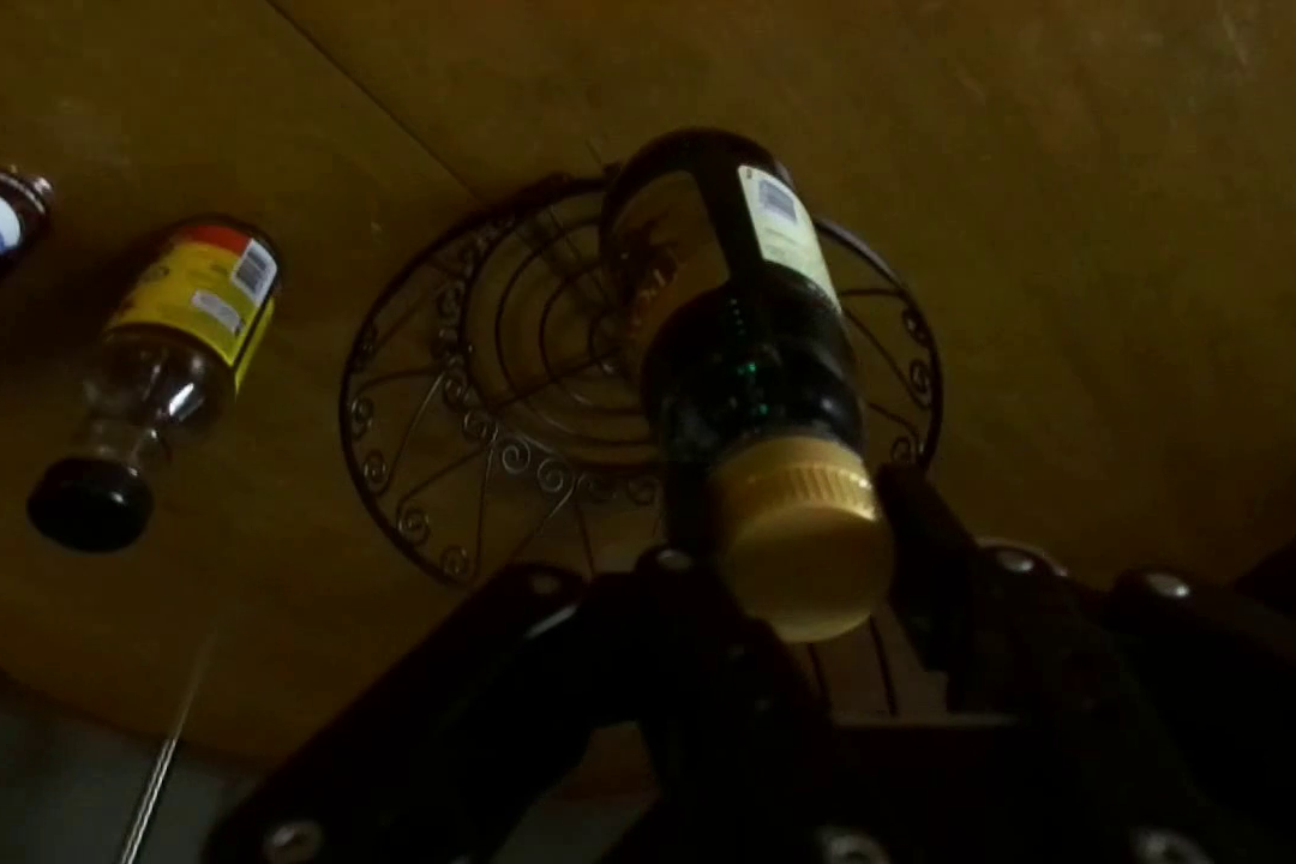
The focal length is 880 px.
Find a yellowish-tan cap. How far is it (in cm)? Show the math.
Location: (804, 535)
Edges: (763, 440), (838, 635)
Apparent size = sqrt((838 - 763)^2 + (635 - 440)^2) = 209 px
Physical size: about 3.8 cm
Depth = focal length * physical size / apparent size = 880 * 3.8 / 209 = 16.0 cm
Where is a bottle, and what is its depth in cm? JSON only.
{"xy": [185, 328], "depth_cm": 39.8}
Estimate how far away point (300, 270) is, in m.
0.499
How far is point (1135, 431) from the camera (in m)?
0.615
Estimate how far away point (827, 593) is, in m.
0.157
